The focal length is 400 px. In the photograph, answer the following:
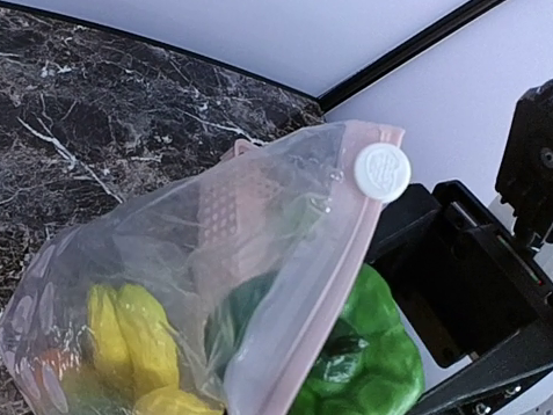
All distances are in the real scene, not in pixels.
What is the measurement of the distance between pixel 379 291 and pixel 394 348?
0.79 inches

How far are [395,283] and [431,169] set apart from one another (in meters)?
0.659

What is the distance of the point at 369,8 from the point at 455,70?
0.240 m

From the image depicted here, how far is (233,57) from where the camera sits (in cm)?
68.4

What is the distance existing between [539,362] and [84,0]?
592 millimetres

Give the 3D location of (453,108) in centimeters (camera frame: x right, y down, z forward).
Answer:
(37.3, -20.4, 76.0)

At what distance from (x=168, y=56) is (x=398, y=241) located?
1.665 ft

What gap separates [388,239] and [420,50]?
0.772 meters

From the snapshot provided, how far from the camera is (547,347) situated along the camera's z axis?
12.1cm

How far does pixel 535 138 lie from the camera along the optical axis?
0.367 feet

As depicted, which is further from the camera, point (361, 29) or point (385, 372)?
point (361, 29)

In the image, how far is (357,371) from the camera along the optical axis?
11.3cm

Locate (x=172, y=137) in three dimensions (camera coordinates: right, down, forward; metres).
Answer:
(-0.134, -0.091, 0.498)

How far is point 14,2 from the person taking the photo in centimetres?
39.3

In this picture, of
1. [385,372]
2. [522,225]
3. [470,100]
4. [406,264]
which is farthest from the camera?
[470,100]

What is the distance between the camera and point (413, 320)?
19.6 cm

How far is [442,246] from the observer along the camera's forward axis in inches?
6.96

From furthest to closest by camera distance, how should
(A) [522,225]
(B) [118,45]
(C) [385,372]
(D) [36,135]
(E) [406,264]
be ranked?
1. (B) [118,45]
2. (D) [36,135]
3. (E) [406,264]
4. (A) [522,225]
5. (C) [385,372]

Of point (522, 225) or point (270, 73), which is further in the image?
point (270, 73)

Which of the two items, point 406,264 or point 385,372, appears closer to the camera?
point 385,372

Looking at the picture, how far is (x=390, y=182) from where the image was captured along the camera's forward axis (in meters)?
0.106

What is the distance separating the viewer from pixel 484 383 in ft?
0.388

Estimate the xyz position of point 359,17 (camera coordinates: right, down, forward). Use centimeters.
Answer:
(16.3, -35.4, 68.2)
